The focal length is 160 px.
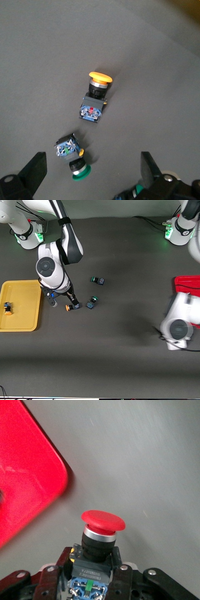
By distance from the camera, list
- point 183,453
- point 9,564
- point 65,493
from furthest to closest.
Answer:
point 9,564, point 65,493, point 183,453

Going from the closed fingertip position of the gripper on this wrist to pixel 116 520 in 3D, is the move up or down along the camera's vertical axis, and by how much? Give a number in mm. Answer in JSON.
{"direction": "up", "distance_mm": 47}

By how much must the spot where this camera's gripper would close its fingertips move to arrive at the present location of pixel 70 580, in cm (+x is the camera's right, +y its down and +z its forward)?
(-1.7, 0.4, -2.7)

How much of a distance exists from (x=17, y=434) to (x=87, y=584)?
0.300 metres

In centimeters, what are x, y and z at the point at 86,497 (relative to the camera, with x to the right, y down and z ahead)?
(-2.2, -0.4, 27.3)

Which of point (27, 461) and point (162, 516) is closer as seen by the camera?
point (162, 516)

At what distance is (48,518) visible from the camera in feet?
0.989

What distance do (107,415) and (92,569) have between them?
224 millimetres

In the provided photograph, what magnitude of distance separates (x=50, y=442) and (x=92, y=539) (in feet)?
0.731

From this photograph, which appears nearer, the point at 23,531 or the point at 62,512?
the point at 62,512

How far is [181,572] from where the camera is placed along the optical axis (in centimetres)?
23.7

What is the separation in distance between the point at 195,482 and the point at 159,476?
4.9 cm

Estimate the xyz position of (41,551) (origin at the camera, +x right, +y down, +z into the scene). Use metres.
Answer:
(-0.115, 0.100, 0.315)

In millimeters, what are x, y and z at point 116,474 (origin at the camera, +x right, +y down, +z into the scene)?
(27, -41, 254)

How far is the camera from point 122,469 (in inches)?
9.87

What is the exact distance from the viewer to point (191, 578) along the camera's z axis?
0.233 meters

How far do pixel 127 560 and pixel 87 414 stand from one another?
245 millimetres

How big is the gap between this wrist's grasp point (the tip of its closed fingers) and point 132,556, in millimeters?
116

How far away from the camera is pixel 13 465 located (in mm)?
317

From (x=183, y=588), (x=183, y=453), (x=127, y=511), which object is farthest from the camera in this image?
(x=127, y=511)

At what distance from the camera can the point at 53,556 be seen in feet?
1.008

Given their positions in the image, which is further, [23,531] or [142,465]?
[23,531]

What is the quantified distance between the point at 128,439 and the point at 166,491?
0.314 feet

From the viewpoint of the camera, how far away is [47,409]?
280 mm

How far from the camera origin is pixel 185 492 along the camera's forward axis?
0.226 metres

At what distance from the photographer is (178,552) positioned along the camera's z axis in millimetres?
236

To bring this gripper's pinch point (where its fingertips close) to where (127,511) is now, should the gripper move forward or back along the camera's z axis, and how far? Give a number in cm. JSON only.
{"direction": "forward", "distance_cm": 9.1}
